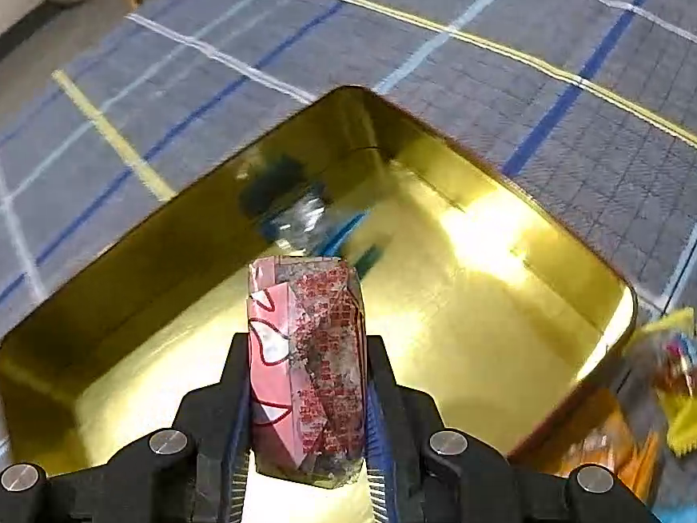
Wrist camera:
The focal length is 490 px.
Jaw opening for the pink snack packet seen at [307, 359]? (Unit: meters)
0.025 m

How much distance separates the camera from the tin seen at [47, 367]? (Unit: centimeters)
23.6 cm

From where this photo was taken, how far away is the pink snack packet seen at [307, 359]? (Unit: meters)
0.101 m

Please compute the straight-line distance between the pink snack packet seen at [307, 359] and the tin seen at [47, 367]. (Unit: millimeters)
202 mm

